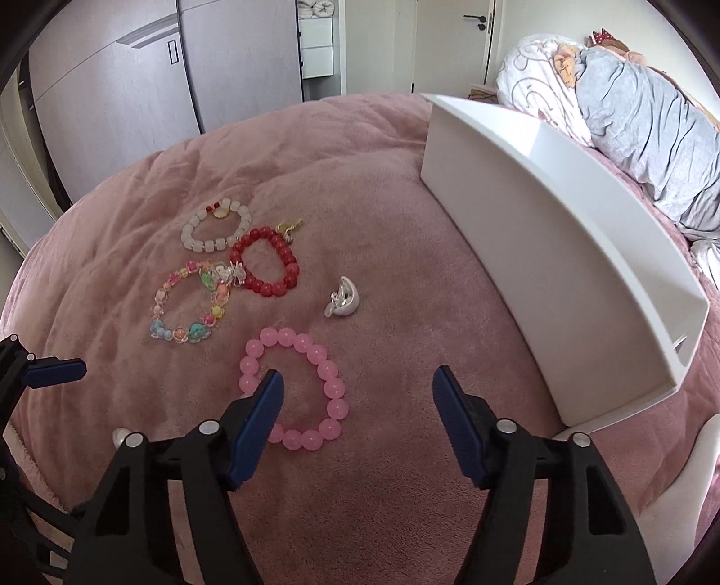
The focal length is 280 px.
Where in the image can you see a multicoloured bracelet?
[189, 302]

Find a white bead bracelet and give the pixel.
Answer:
[215, 230]

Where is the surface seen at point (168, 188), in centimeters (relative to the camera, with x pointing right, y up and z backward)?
(-23.3, 13.5, -25.8)

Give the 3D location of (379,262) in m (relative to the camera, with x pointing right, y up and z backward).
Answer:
(0.014, 0.027, -0.202)

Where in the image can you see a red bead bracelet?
[266, 261]

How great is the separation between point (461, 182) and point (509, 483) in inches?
8.60

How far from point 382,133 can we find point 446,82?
6.441ft

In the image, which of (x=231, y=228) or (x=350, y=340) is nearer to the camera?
(x=350, y=340)

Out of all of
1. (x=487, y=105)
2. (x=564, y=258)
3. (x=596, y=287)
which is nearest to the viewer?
(x=596, y=287)

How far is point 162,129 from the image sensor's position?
37.20 inches

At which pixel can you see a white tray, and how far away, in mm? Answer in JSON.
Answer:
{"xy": [563, 252], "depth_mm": 118}

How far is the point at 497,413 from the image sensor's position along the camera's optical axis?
13.9 centimetres

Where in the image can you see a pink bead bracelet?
(294, 389)

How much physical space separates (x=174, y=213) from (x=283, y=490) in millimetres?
290

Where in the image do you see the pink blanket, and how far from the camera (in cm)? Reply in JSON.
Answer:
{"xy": [360, 180], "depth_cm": 26.2}

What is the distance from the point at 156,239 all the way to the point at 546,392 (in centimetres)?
35.7

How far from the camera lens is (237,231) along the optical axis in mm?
226

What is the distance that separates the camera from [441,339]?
6.63 inches

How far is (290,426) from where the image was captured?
13.8 cm

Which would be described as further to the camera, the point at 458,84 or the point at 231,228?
the point at 458,84

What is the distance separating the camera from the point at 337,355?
6.45 inches

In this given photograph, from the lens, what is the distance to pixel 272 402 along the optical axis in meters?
0.102

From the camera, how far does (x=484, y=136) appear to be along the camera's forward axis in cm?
14.8
